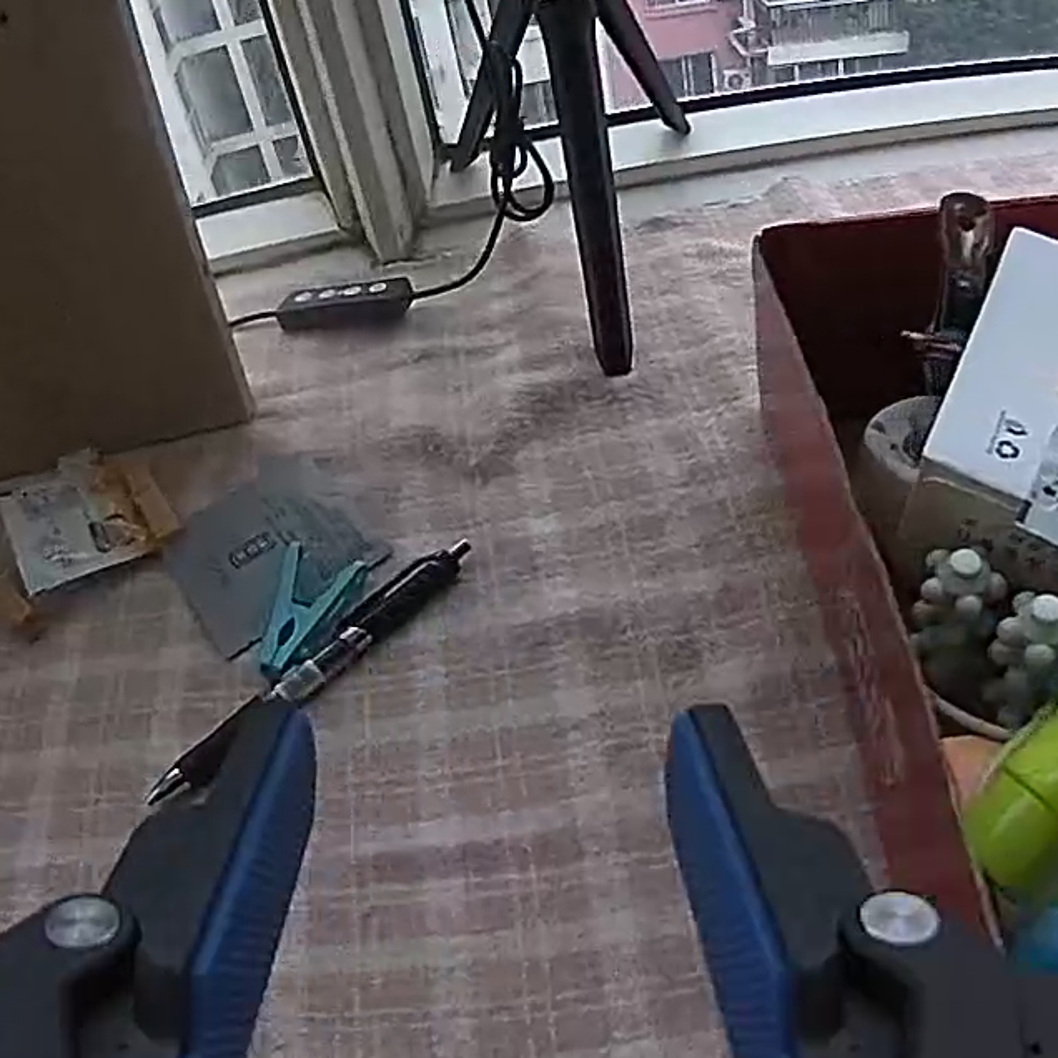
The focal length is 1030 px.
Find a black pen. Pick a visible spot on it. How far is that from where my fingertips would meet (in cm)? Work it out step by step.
Where the fingertips would meet: at (496, 742), depth ≈ 12.9 cm
Black pen: at (433, 571), depth ≈ 36.3 cm
Ahead = object depth − fingertip depth = 36.3 − 12.9 = 23.4 cm
Right of the fingertips ≈ -2.1 cm
Down from the fingertips ≈ 0.3 cm
Distance = √(ahead² + right² + down²) = √(23.4² + (-2.1)² + 0.3²) = 23.5 cm
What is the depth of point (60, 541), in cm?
39.8
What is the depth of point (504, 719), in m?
0.323
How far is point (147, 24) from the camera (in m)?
0.490
